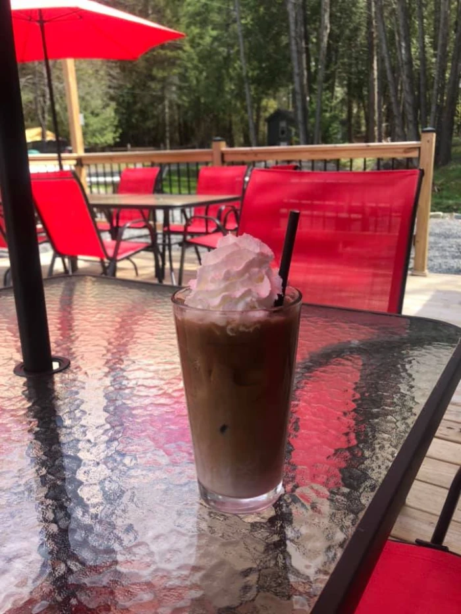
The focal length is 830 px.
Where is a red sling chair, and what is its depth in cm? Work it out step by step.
Pixel: (338, 231)
Edge pixels: (246, 191), (407, 262)
Size in pixels = √((407 − 246)² + (262 − 191)²) = 176 px
True size ≈ 53.0 cm
Distance from the camera = focal length × true size ÷ size in pixels = 830 × 53.0 ÷ 176 = 249.9 cm
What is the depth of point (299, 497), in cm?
167.2
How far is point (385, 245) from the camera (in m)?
2.460
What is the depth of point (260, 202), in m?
2.589
